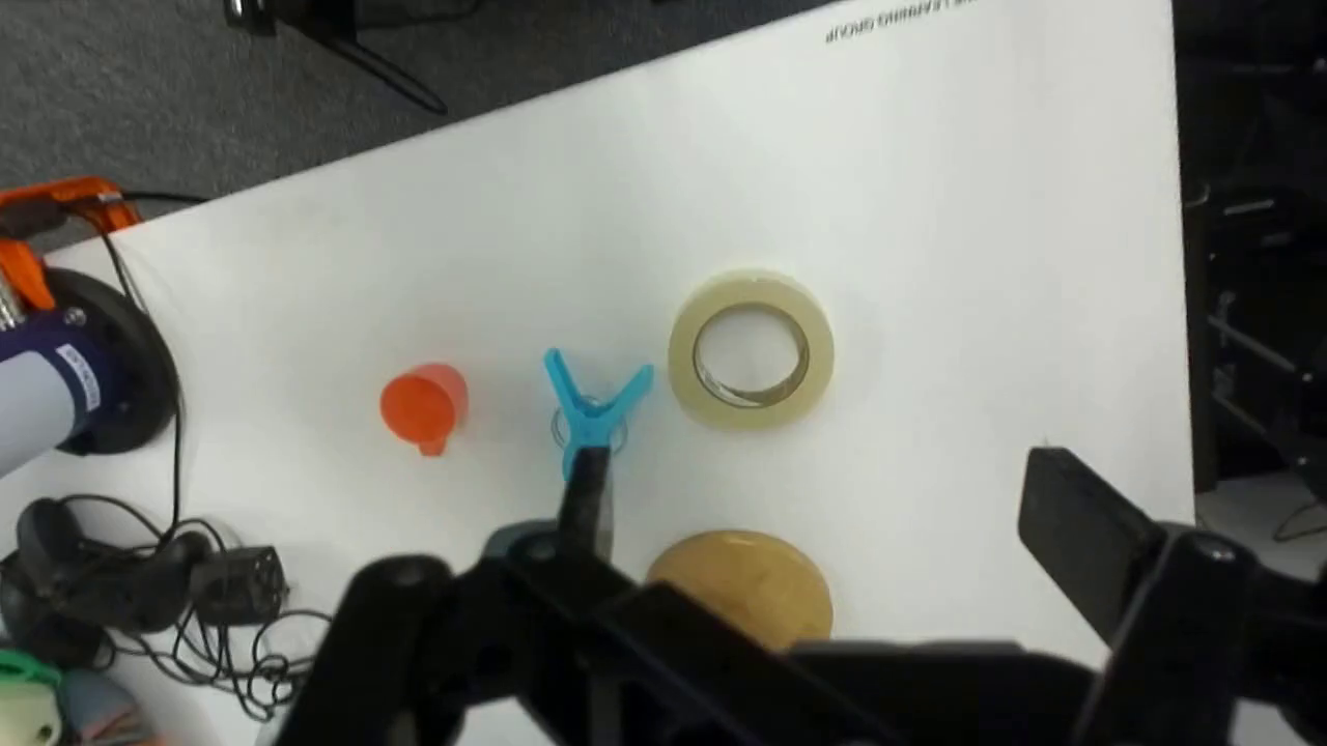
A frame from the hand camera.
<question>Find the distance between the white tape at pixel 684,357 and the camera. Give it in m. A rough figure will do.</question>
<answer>Roughly 0.54 metres from the viewpoint.</answer>
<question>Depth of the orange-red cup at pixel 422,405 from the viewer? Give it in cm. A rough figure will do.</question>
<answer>The depth is 56 centimetres.</answer>
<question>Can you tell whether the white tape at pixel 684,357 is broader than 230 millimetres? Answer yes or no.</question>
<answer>no</answer>
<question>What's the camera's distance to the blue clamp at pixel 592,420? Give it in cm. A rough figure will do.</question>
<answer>Close to 57 centimetres.</answer>
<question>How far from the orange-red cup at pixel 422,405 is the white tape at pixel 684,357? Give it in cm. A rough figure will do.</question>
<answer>It comes to 19 centimetres.</answer>
